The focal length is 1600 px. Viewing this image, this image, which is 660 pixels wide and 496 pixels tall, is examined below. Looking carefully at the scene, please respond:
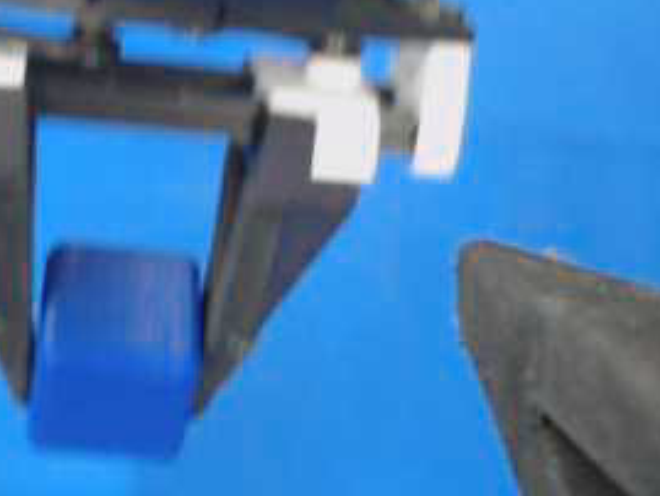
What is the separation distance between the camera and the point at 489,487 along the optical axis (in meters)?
0.47

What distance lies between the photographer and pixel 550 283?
0.13 m

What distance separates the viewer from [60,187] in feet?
1.71

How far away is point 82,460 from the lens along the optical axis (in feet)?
1.46

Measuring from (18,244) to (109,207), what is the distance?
0.21m

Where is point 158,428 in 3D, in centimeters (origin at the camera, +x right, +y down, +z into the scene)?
(-3.7, 3.9, 34.4)

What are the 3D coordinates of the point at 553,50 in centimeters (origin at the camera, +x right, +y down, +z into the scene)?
(8.7, -7.7, 62.5)

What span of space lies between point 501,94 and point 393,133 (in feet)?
0.94

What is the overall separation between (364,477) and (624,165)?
0.18 metres

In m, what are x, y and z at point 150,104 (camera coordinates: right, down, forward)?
(-0.035, -0.028, 0.313)

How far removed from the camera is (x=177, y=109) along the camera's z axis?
314 millimetres

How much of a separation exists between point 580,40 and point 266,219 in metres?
0.34

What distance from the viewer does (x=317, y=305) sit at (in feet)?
1.67

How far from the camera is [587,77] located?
618 mm

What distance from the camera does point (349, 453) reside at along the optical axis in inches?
18.57

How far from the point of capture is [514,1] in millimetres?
642

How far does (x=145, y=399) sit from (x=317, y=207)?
0.06 m
